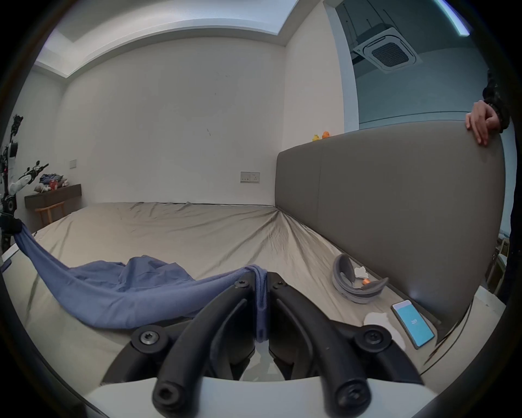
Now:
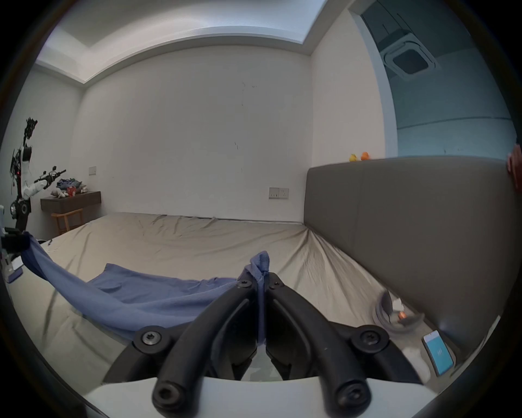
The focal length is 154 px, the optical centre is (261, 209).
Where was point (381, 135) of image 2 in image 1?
[342, 116]
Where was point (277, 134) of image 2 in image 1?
[249, 120]
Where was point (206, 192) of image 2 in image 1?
[181, 178]
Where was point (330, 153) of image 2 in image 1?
[298, 137]
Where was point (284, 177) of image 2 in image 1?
[255, 161]
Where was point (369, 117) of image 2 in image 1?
[332, 100]
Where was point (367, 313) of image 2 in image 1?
[327, 278]
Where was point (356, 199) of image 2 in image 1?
[318, 175]
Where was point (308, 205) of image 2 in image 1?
[278, 187]
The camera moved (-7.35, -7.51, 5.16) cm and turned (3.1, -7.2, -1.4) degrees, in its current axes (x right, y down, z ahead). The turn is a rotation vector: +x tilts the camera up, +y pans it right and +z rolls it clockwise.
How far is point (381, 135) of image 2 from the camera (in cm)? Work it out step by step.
Match in image 1: (342, 116)
Lens distortion: too large to triangulate
Depth ≈ 51.5 cm
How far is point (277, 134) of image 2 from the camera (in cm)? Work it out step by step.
Match in image 1: (249, 120)
Lens distortion: too large to triangulate
Depth ≈ 123.1 cm
